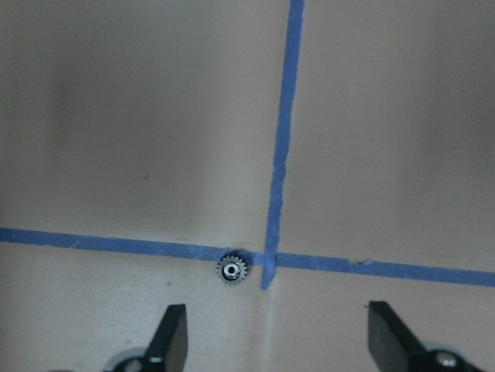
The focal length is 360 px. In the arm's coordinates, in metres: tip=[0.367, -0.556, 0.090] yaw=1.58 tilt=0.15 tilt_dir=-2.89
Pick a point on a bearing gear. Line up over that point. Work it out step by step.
Bearing gear: pixel (230, 266)
Spot straight below the gripper: (271, 273)
Gap right in the picture ≈ -0.029 m
Gap up in the picture ≈ 0.004 m
Picture right, in the arm's axes = (cos(yaw), sin(yaw)) = (cos(1.58), sin(1.58)) = (-0.009, 1.000)
Picture up, in the arm's axes = (-sin(yaw), cos(yaw)) = (-1.000, -0.009)
Move = gap right × picture right + gap up × picture up = -0.029 × (-0.009, 1.000) + 0.004 × (-1.000, -0.009) = (-0.004, -0.029) m
New position = tip + move = (0.367, -0.556) + (-0.004, -0.029) = (0.363, -0.585) m
Distance to move = √((-0.004)² + (-0.029)²) = 0.029 m
Already lined up (within 0.02 m)? 0.029 ≥ 0.02, so no
